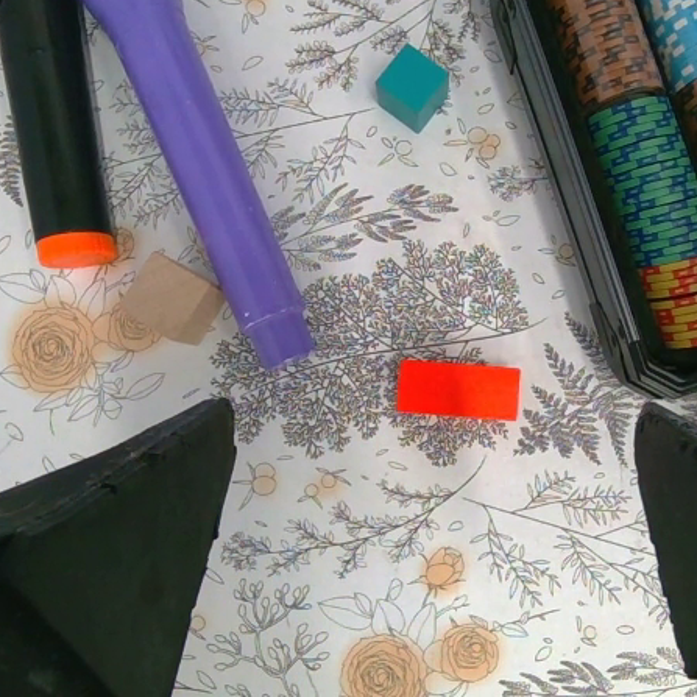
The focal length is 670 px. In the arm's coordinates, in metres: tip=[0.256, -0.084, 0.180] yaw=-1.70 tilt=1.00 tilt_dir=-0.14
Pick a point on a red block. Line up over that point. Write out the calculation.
Red block: at (446, 389)
Going straight down, the gripper lands at: (428, 414)
Error right in the image ≈ 0.009 m
Error up in the image ≈ 0.011 m
Image right, in the arm's axes = (cos(yaw), sin(yaw)) = (cos(-1.70), sin(-1.70)) = (-0.129, -0.992)
Image up, in the arm's axes = (-sin(yaw), cos(yaw)) = (0.992, -0.129)
Move = error right × image right + error up × image up = 0.009 × (-0.129, -0.992) + 0.011 × (0.992, -0.129) = (0.010, -0.010) m
New position = tip + move = (0.256, -0.084) + (0.010, -0.010) = (0.266, -0.094) m
Distance to move = √(0.010² + (-0.010)²) = 0.014 m
Already lined up (within 0.02 m)? 0.014 < 0.02, so yes
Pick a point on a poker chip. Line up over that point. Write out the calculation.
Poker chip: at (612, 66)
Going straight down, the gripper lands at: (428, 414)
Error right in the image ≈ 0.079 m
Error up in the image ≈ 0.149 m
Image right, in the arm's axes = (cos(yaw), sin(yaw)) = (cos(-1.70), sin(-1.70)) = (-0.129, -0.992)
Image up, in the arm's axes = (-sin(yaw), cos(yaw)) = (0.992, -0.129)
Move = error right × image right + error up × image up = 0.079 × (-0.129, -0.992) + 0.149 × (0.992, -0.129) = (0.138, -0.098) m
New position = tip + move = (0.256, -0.084) + (0.138, -0.098) = (0.394, -0.182) m
Distance to move = √(0.138² + (-0.098)²) = 0.169 m
Already lined up (within 0.02 m)? 0.169 ≥ 0.02, so no
